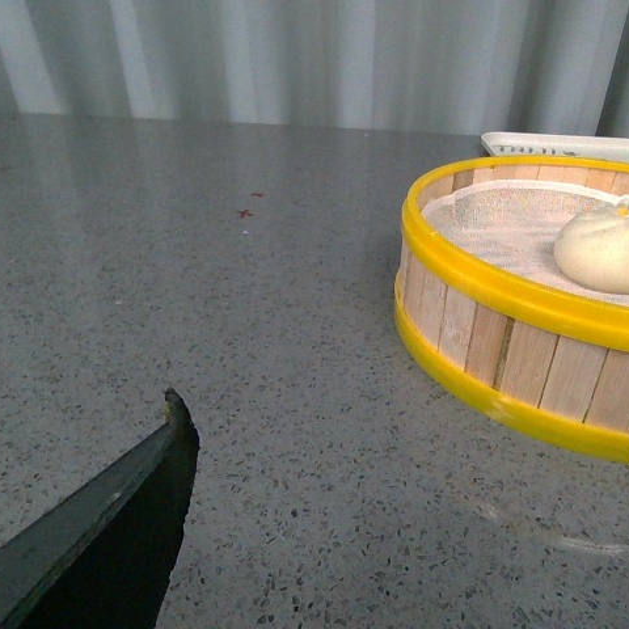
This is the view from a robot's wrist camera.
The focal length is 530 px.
### Pushing it away from the image centre, which direction does the steamer basket at <561, 366> go: right or left?
right

### Imagine wiping the image blank with a sideways stroke beginning at the left border. Does the white bun vanish ahead of the centre point?
no

